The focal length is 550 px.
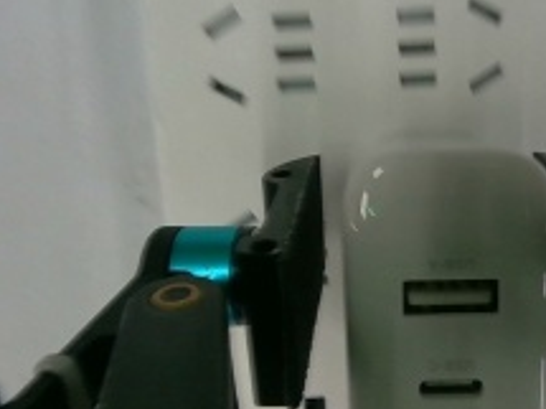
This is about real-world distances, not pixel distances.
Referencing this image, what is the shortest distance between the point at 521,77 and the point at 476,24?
1.5cm

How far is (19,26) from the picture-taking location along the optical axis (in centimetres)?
15.1

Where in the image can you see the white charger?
(445, 328)

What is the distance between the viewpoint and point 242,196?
12.1cm

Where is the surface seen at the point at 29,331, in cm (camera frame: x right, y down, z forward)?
(-6.5, 3.5, 16.5)

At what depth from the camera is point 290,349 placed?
0.256 feet

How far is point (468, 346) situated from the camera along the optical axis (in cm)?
8.2

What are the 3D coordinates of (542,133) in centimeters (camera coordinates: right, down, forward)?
(5.7, -1.5, 10.9)

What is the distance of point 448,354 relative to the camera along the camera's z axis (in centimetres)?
8.2

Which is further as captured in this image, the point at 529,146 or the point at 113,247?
the point at 113,247

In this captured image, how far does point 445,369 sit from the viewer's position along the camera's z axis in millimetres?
83

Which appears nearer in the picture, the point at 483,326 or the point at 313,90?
the point at 483,326

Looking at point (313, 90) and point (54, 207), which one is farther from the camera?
point (54, 207)

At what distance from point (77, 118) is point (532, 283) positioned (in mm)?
120

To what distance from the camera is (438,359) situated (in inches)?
3.26

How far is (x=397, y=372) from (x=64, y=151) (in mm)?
109

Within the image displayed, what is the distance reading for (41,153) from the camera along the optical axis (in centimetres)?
15.6

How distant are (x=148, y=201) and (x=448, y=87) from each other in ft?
0.277
